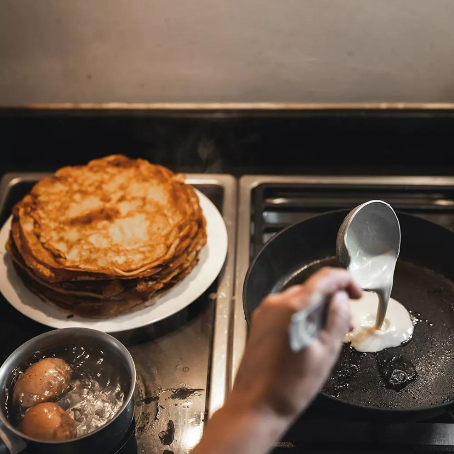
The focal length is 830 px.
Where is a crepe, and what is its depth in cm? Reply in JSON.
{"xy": [106, 235], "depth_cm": 87.2}
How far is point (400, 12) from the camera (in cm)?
89.3
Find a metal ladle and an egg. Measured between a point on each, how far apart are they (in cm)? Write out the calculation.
Metal ladle: at (351, 245), depth ≈ 79.4 cm
Egg: at (41, 381), depth ≈ 74.2 cm
Difference across the image ≈ 30.8 cm
Depth difference = 79.4 - 74.2 = 5.2 cm
Distance = √(difference across the image² + depth difference²) = √(30.8² + 5.2²) = 31.2 cm
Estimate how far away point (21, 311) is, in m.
0.852
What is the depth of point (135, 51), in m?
0.938
